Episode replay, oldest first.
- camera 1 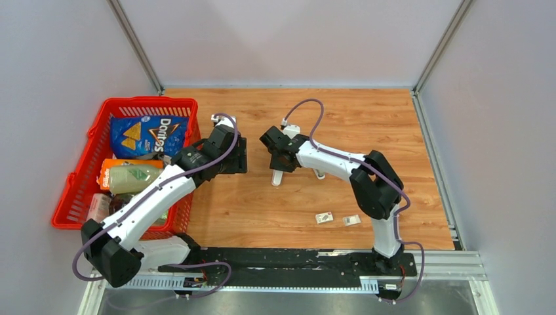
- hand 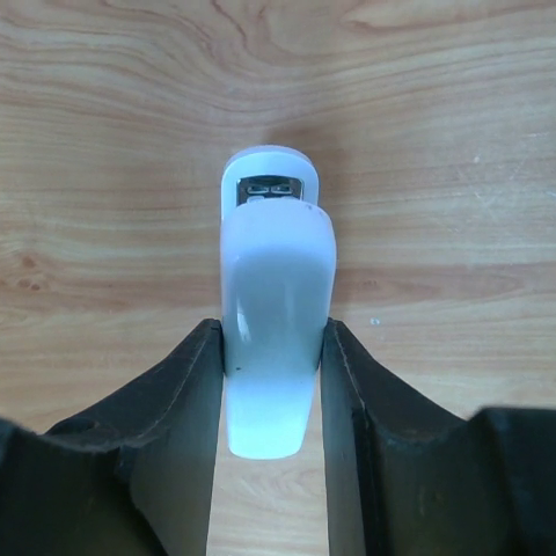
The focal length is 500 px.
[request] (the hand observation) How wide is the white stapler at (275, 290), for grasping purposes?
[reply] 2.7 centimeters
